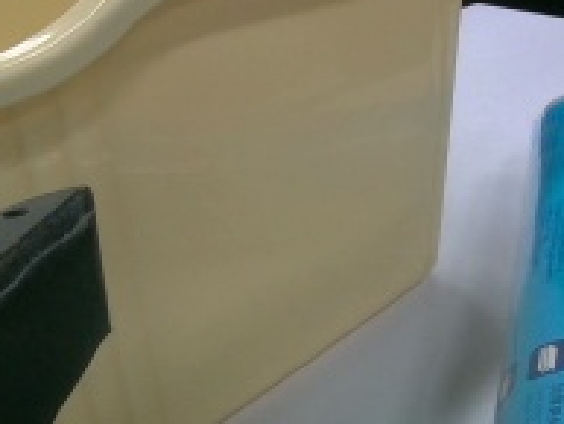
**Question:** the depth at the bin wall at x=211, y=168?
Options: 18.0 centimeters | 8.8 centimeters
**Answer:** 18.0 centimeters

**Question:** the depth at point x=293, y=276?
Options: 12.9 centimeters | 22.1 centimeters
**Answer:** 22.1 centimeters

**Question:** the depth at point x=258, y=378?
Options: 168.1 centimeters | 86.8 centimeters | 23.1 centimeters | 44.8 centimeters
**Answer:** 23.1 centimeters

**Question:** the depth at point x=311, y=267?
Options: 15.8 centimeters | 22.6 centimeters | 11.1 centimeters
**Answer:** 22.6 centimeters

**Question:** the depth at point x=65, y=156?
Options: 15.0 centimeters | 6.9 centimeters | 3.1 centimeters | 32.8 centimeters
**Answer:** 15.0 centimeters

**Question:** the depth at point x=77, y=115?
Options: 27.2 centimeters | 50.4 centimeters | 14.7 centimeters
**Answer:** 14.7 centimeters

